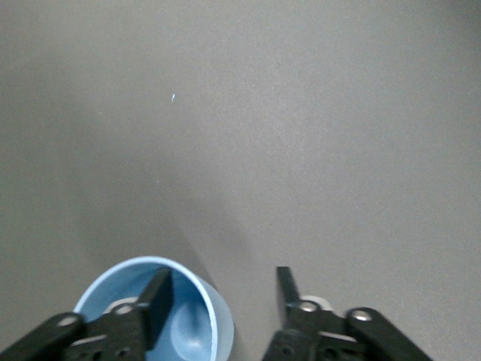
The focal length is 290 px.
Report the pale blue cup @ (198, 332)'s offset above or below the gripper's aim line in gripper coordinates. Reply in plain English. In the gripper frame, the vertical correction needed to align with the pale blue cup @ (198, 332) is 5.8 centimetres down.
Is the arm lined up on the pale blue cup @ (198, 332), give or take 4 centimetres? no
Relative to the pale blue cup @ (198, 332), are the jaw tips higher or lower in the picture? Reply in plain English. In the picture, the jaw tips appear higher than the pale blue cup @ (198, 332).
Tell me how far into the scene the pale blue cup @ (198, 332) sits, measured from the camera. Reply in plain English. Relative to the camera, the pale blue cup @ (198, 332) sits at a depth of 22.5 centimetres.
